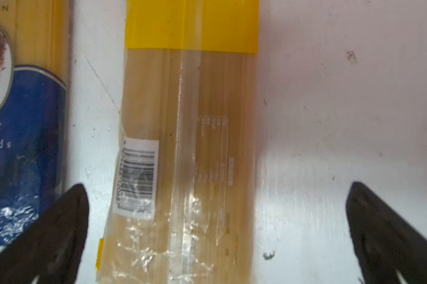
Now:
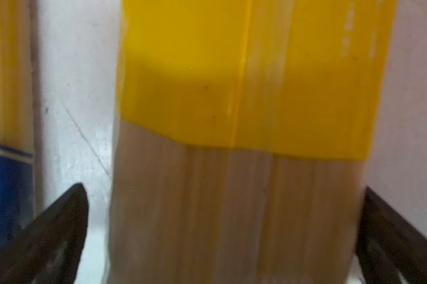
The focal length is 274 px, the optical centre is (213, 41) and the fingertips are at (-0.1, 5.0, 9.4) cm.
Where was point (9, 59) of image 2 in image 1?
[59, 27]
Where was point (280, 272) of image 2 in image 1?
[212, 114]
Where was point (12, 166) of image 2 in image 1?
[57, 86]
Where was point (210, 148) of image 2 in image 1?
[173, 49]
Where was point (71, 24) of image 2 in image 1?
[92, 10]
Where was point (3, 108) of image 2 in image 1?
[54, 53]
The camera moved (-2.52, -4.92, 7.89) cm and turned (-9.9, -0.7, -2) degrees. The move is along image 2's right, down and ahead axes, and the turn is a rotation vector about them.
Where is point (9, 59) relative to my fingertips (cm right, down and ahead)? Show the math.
Same point in image 1: (59, 27)
Lens distortion: small
With the camera's turn undone = (59, 27) rotated by (9.9, 0.7, 2) degrees = (61, -27)
Shift in y = -27 − 59 = -86 px
Pixels from centre = -27 − 41 = -68 px
Depth = (focal length × move down − pixels from centre × move ahead) / shift = (274 × (-4.92) − (-68) × 7.89) / (-86) = (-1348.08 − (-536.52)) / (-86) = -811.56 / (-86) = 9.4 cm
Right of the camera = (x − centre x) × depth / focal length = (9 − 213) × 9.4 / 274 = -7.0 cm
Down from the camera = (y − centre y) × depth / focal length = (59 − 41) × 9.4 / 274 = 0.6 cm
From the fingertips = (right, down, depth) − fingertips = (-7.0, 0.6, 9.4) − (-0.1, 5.0, 9.4) = (-6.9, -4.4, 0.0) cm
If I closed now, would that point be between the fingertips? no
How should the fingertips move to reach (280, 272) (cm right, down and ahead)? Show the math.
Same point in image 1: (212, 114)
Lens distortion: small
With the camera's turn undone = (212, 114) rotated by (9.9, 0.7, 2) degrees = (214, 65)
Shift in y = 65 − 272 = -207 px
Pixels from centre = 65 − 41 = 24 px
Depth = (focal length × move down − pixels from centre × move ahead) / shift = (274 × (-4.92) − 24 × 7.89) / (-207) = (-1348.08 − 189.36) / (-207) = -1537.44 / (-207) = 7.4 cm
Right of the camera ≈ 1.8 cm
Down from the camera ≈ 5.9 cm
From the fingertips = (right, down, depth) − fingertips = (1.8, 5.9, 7.4) − (-0.1, 5.0, 9.4) = (1.9, 0.9, -2.0) cm
If I closed now, would that point be between the fingertips? yes
